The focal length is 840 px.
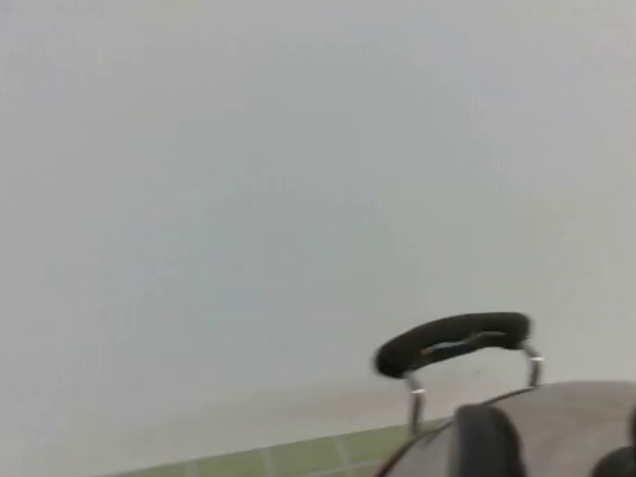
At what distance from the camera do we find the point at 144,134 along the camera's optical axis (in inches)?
19.28

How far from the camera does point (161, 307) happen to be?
540mm

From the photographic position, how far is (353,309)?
56.5 cm

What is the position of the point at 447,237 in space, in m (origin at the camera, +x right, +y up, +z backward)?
(0.086, 0.001, -0.552)

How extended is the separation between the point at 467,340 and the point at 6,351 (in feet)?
0.975

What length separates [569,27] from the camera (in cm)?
49.7

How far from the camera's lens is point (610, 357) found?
61.8 cm

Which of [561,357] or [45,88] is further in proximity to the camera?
[561,357]

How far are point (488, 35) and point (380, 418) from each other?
0.912ft

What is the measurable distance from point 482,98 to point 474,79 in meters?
0.014

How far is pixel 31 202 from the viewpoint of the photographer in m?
0.497

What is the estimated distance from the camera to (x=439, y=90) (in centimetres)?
50.4

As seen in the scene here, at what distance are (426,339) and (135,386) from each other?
0.238 metres

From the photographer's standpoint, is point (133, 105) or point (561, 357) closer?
point (133, 105)

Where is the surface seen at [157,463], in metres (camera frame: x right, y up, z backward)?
(-0.109, -0.154, -0.576)

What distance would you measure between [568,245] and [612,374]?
122 mm

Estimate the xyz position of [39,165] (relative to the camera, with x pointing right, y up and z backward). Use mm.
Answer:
(-159, 42, -488)

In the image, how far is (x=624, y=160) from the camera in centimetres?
54.4

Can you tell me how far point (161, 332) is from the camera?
548 mm

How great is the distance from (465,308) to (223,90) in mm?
227
